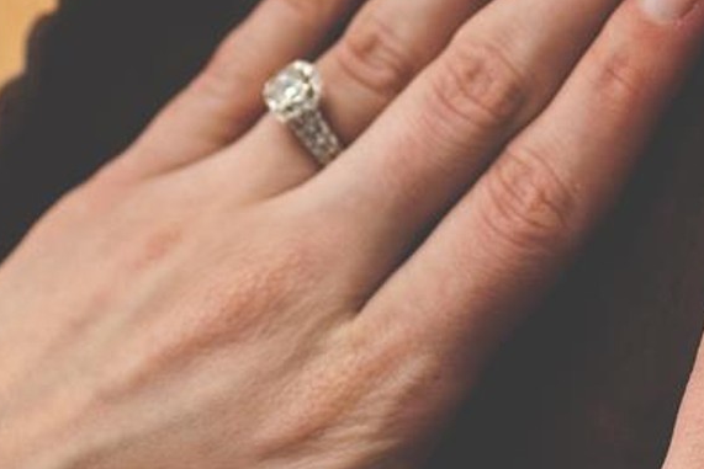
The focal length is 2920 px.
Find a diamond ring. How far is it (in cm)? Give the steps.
Location: (302, 108)
Edges: (281, 69), (328, 163)
Apparent size = √((328 − 281)² + (163 − 69)²) = 105 px
Actual size ≈ 1.6 cm
Distance from the camera = focal length × actual size / apparent size = 2920 × 1.6 / 105 = 44.5 cm
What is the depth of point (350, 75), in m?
0.445
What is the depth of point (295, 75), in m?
0.448
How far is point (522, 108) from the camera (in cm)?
42.9
